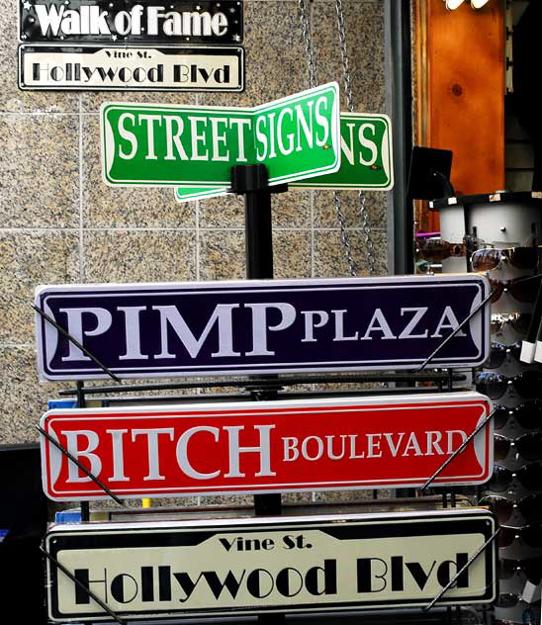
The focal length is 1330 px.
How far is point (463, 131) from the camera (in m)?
3.91
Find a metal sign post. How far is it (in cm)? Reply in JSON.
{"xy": [259, 268], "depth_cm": 192.4}
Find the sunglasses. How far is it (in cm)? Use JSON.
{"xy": [516, 289], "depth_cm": 306.4}
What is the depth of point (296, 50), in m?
3.99
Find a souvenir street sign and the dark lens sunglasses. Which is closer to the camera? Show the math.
Souvenir street sign: at (261, 325), depth ≈ 173.5 cm
Dark lens sunglasses: at (439, 249), depth ≈ 321.7 cm
Compare the depths: 173.5 < 321.7
Closer to the camera: souvenir street sign
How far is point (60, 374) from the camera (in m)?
1.71
